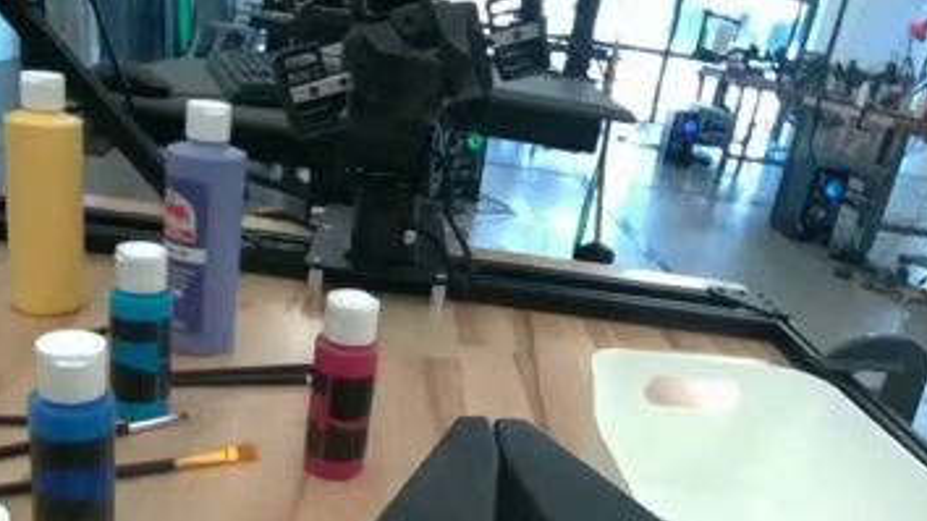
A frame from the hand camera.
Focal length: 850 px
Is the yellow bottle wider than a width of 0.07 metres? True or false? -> False
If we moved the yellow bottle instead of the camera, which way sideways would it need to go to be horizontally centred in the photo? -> Right
